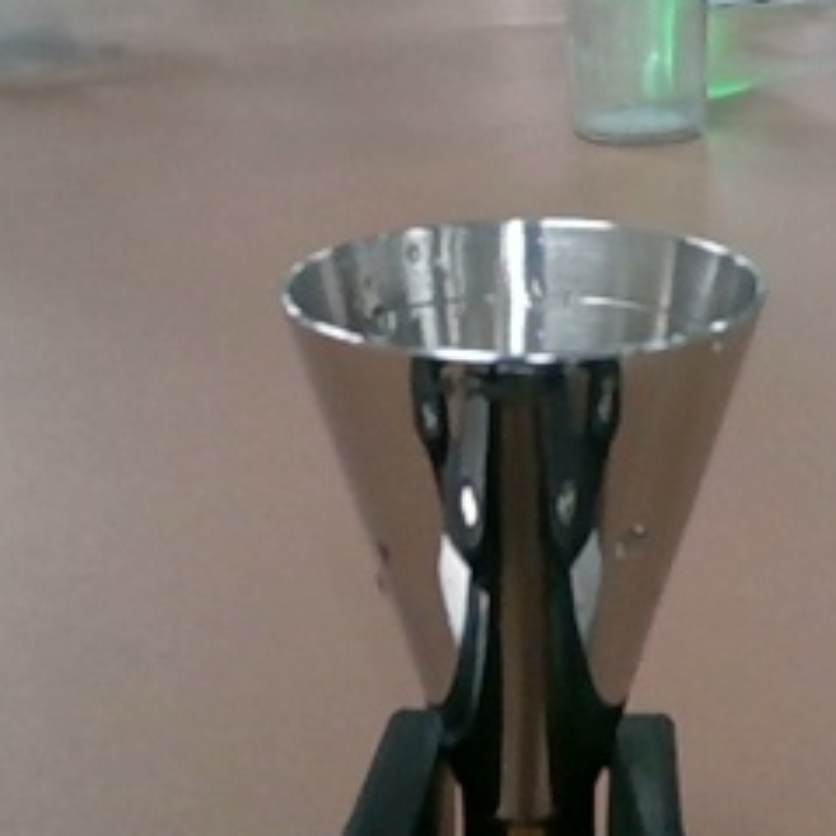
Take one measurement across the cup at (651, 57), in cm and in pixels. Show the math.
True span ≈ 6.8 cm
Edges: (571, 57), (704, 57)
Apparent span = 704 - 571 = 133 px
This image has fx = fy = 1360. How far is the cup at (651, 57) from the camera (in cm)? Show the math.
Depth = focal length · true span / apparent span = 1360 · 6.8 / 133 = 69.5 cm
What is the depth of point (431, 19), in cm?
110.1
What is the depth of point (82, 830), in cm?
23.3
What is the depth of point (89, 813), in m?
0.237
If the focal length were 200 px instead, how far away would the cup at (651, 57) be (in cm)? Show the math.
Depth = focal length · true span / apparent span = 200 · 6.8 / 133 = 10.2 cm
